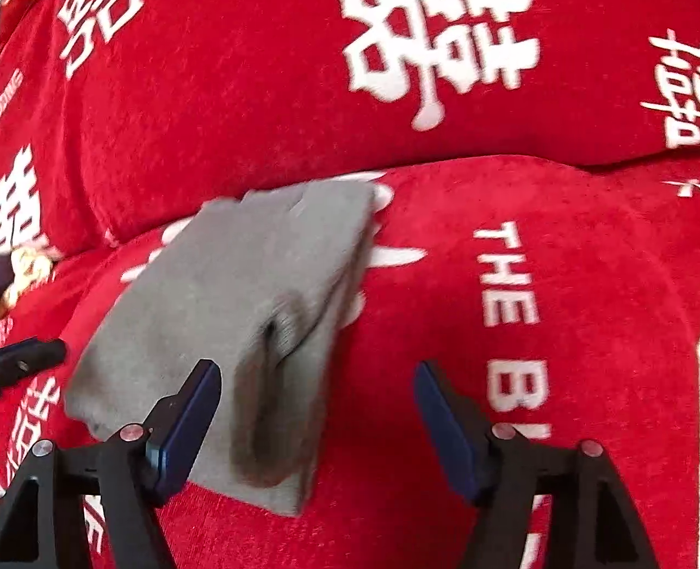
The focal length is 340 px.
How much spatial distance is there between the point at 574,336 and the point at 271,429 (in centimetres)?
18.5

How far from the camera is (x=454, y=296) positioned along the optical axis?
0.217 metres

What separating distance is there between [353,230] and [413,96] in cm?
14.7

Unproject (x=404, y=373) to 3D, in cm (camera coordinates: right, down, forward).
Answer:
(3.2, 5.2, 18.9)

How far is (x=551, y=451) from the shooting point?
0.069 meters

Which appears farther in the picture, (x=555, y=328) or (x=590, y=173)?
(x=590, y=173)

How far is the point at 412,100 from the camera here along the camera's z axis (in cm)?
28.0

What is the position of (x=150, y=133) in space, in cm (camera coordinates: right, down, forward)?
(-24.2, -18.9, 32.9)

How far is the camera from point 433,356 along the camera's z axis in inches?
7.55

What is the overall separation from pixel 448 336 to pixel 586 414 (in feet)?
0.323

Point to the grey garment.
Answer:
[243, 310]

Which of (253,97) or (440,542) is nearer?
(440,542)

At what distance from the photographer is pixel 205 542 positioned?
140mm

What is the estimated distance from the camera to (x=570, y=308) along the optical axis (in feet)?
0.600

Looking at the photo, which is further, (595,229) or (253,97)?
(253,97)

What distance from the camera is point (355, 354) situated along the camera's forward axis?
20.7 cm

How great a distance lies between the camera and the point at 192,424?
0.271 feet

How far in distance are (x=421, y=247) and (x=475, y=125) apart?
151 millimetres
